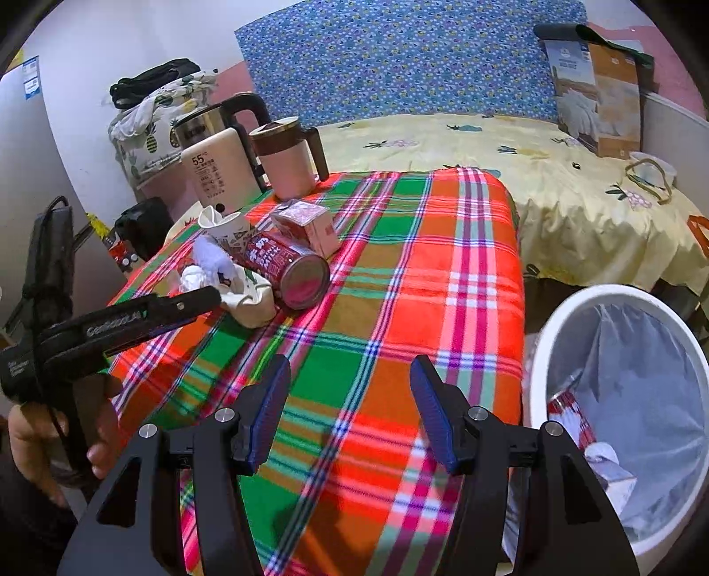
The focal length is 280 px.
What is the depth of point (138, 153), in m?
0.849
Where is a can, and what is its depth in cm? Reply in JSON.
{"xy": [299, 277], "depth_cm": 22.5}
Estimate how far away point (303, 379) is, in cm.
19.1
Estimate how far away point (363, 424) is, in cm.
15.7
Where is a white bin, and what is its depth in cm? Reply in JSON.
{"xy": [562, 327], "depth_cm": 16.7}
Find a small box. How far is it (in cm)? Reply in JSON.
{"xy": [306, 223], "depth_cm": 25.9}
